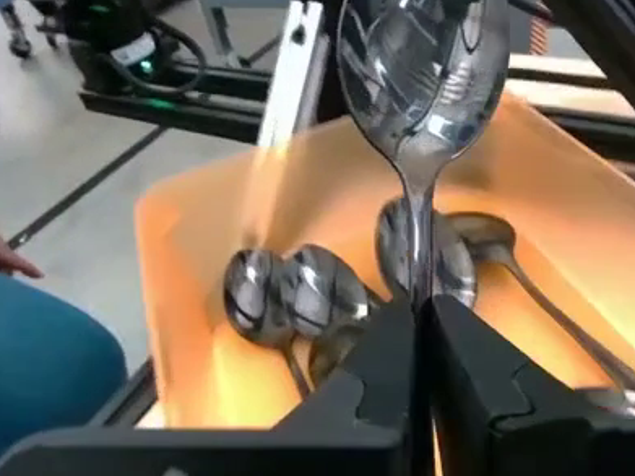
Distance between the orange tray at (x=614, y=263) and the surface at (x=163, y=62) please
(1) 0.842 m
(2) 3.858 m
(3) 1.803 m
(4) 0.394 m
4
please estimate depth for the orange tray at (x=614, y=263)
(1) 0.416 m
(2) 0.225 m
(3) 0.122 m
2
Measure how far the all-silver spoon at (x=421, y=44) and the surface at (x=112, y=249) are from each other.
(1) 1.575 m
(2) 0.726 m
1
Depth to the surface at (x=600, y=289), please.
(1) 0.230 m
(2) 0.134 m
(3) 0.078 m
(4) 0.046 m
1
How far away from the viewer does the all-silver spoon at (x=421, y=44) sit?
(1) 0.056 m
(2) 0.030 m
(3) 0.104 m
3
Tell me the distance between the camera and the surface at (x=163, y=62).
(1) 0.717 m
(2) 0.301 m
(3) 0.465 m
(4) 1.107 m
3
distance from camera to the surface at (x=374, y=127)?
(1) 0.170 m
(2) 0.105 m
2
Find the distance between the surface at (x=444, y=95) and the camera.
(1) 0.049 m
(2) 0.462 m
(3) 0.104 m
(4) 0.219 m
3
